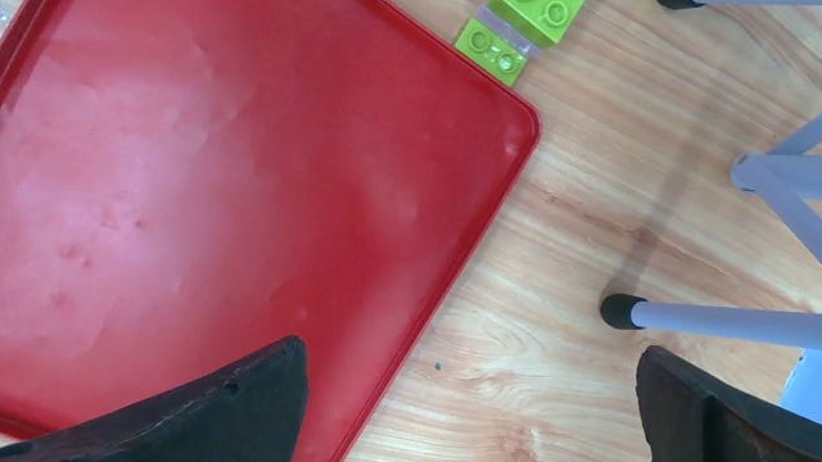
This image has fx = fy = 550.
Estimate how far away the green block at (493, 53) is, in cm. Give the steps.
Real size ≈ 3.2 cm
Opposite edges: (463, 31), (520, 73)
Apparent size = sqrt((520 - 463)^2 + (73 - 31)^2) = 71 px
Distance = focal length * real size / apparent size = 550 * 3.2 / 71 = 24.8 cm
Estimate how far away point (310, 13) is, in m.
0.24
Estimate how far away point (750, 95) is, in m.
0.30
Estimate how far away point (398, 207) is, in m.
0.27
